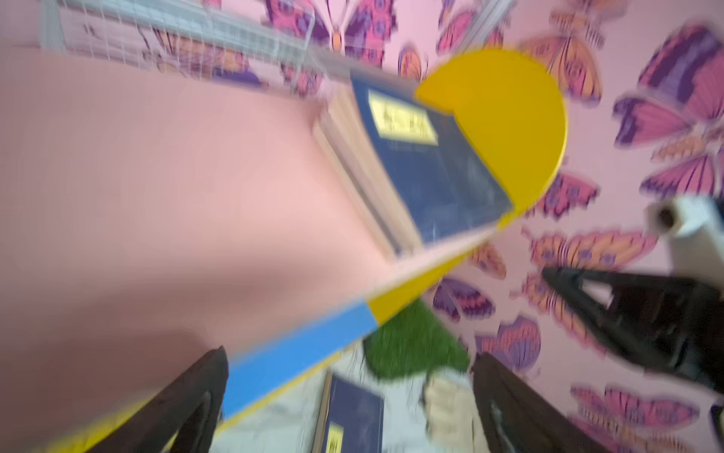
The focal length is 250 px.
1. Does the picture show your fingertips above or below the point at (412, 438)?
Above.
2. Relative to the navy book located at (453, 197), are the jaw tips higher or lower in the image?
Lower.
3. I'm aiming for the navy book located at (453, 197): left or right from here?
right
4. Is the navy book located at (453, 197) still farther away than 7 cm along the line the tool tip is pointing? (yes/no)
Yes.
